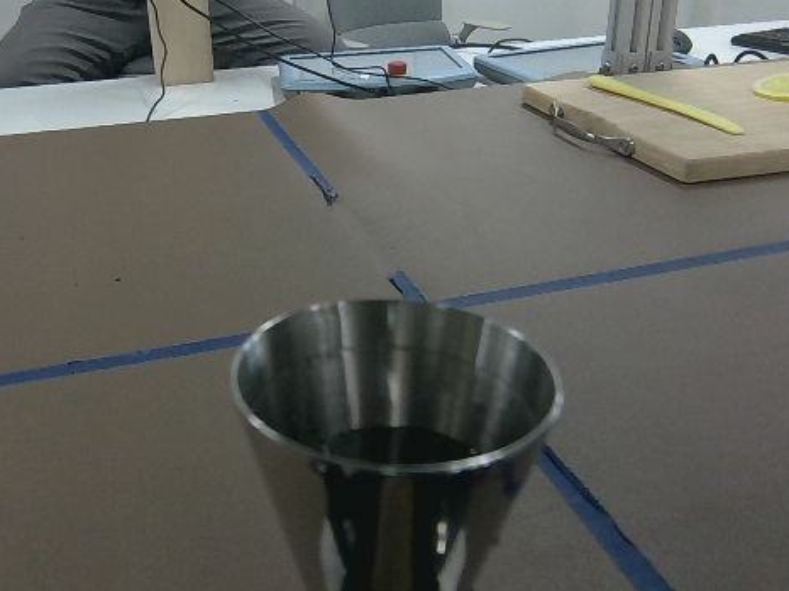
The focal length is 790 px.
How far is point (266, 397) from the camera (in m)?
0.17
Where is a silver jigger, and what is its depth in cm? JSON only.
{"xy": [398, 417], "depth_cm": 18.3}
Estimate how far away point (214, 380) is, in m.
0.34
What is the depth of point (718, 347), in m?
0.35
